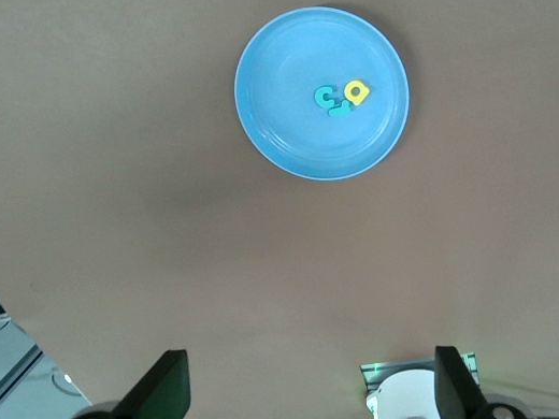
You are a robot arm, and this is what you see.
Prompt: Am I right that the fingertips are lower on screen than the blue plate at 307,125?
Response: yes

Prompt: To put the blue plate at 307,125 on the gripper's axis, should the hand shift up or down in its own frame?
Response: up

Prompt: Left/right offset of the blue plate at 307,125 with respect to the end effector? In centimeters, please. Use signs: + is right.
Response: -3.0

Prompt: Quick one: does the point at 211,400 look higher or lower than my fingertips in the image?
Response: lower

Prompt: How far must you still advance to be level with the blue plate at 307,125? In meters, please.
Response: 0.349

